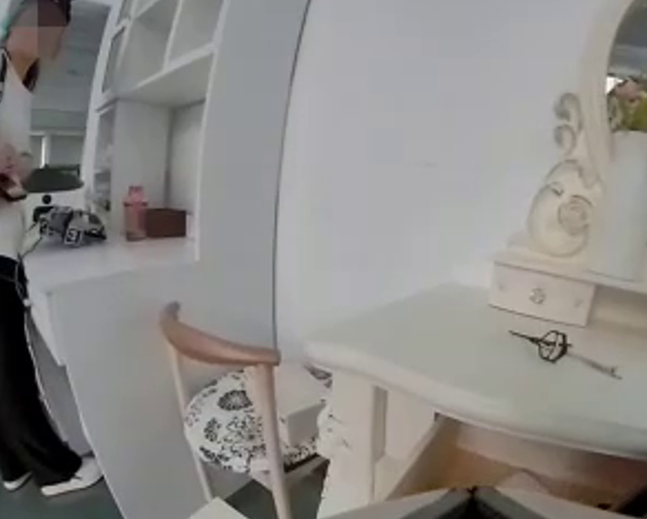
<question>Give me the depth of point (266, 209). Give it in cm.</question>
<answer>Approximately 101.9 centimeters.</answer>
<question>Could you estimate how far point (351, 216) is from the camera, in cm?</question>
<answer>Approximately 85.9 centimeters.</answer>
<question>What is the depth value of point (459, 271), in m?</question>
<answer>Approximately 0.665 meters.</answer>
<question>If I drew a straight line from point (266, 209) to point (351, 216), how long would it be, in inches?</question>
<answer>Approximately 10.9 inches.</answer>
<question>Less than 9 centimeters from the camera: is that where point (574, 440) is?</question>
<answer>No.</answer>
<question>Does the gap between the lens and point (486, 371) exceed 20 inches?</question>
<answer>No.</answer>
